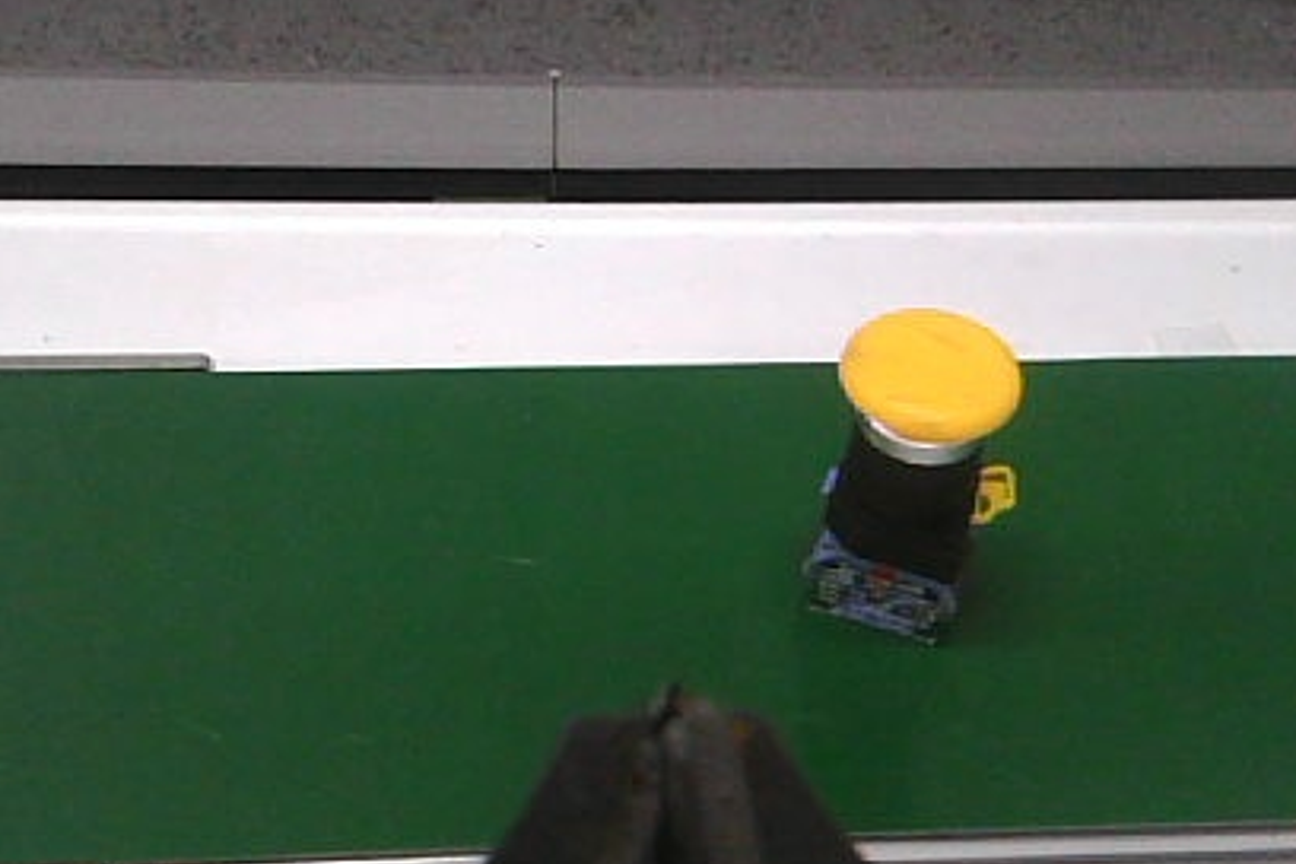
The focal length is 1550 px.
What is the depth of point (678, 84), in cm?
56.1
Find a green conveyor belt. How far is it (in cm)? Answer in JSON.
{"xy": [166, 617], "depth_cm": 36.3}
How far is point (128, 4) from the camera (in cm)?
52.0
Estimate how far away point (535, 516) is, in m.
0.390
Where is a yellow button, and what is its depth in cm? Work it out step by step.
Position in the image: (929, 373)
Endpoints: (843, 376), (1021, 376)
Size in pixels = 1021 - 843 = 178 px
Real size ≈ 3.8 cm
Distance from the camera = focal length × real size / size in pixels = 1550 × 3.8 / 178 = 33.1 cm
